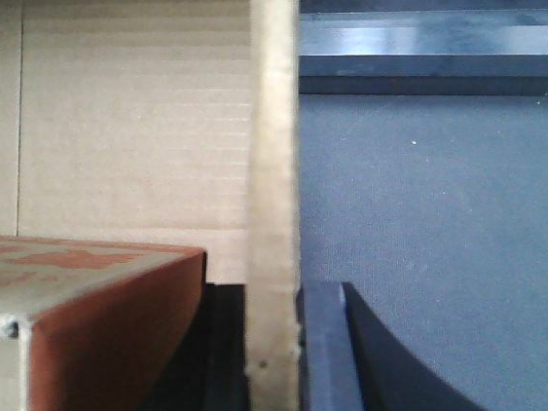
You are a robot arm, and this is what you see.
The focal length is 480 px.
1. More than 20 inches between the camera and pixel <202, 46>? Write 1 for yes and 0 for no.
0
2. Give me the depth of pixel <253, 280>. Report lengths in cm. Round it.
Around 8 centimeters
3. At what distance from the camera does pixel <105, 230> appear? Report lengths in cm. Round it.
Around 26 centimeters
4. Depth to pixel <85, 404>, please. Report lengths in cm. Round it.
Around 13 centimeters
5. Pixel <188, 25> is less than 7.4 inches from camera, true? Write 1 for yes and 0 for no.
0
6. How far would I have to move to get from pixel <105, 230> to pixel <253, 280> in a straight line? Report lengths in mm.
Around 205 millimeters
